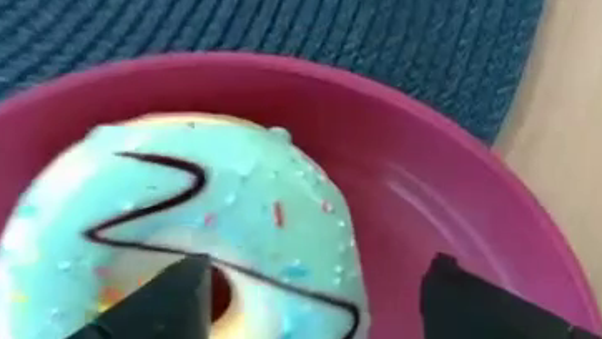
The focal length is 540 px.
How far is the white-iced donut at (236, 203) from where the picture was taken? No need to be exact. Answer in a sentence.
Answer: The distance from the camera to the white-iced donut at (236, 203) is 107 mm.
Length of the straight line joining the spot at (308, 97) and the white-iced donut at (236, 203)? No need to be exact. Answer in a sentence.
Answer: The vector from the spot at (308, 97) to the white-iced donut at (236, 203) has a length of 34 mm.
Quick check: how far is the pink plate at (469, 220) from the spot at (255, 115)? No need to be exact. Answer in a sentence.
Answer: A straight line from the pink plate at (469, 220) to the spot at (255, 115) would be 61 mm long.
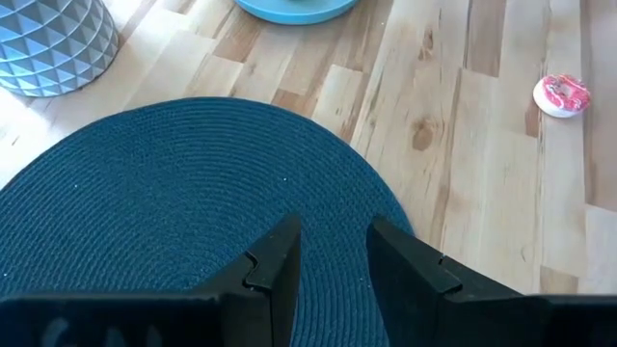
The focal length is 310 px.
How far is the dark round mat at (194, 194) from where the picture was taken? No need to be exact. Answer in a sentence.
Answer: The distance from the camera to the dark round mat at (194, 194) is 276 mm.
Length of the straight line joining the spot at (344, 41) and the dark round mat at (194, 194)? No need to be exact. Answer in a sentence.
Answer: The vector from the spot at (344, 41) to the dark round mat at (194, 194) has a length of 235 mm.
Quick check: how far is the spot at (368, 29) from the spot at (253, 265)? No need to be exact. Answer in a sentence.
Answer: A straight line from the spot at (368, 29) to the spot at (253, 265) would be 362 mm long.
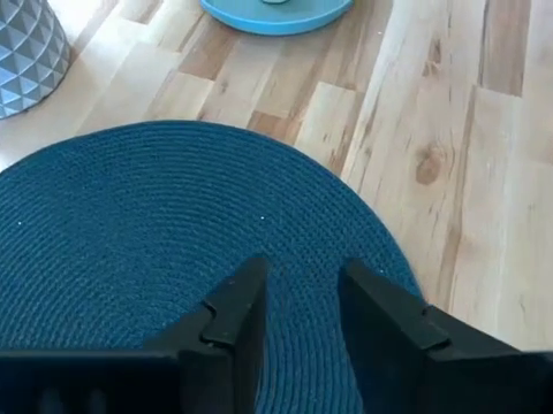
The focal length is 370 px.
How far is the dark round mat at (134, 230) from where the picture was taken? No need to be exact. Answer in a sentence.
Answer: The distance from the camera to the dark round mat at (134, 230) is 281 mm.
Length of the straight line joining the spot at (372, 343) and the dark round mat at (134, 230)? No need to be exact. Answer in a sentence.
Answer: The vector from the spot at (372, 343) to the dark round mat at (134, 230) has a length of 239 mm.
Quick check: how far is the spot at (141, 275) from the spot at (373, 166)? No need to be exact. Answer in a sentence.
Answer: A straight line from the spot at (141, 275) to the spot at (373, 166) would be 200 mm long.
